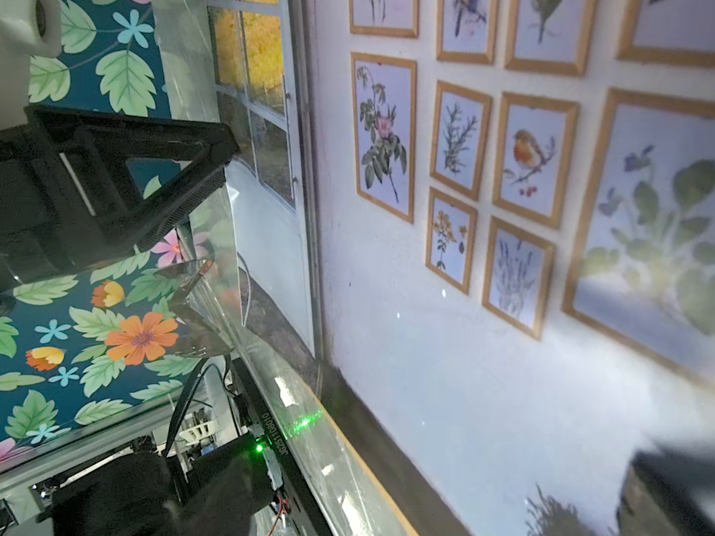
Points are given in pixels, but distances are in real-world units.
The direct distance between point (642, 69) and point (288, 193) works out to 7 inches.
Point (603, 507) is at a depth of 4 inches.
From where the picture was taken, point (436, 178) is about 5 inches away.
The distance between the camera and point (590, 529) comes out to 4 inches.
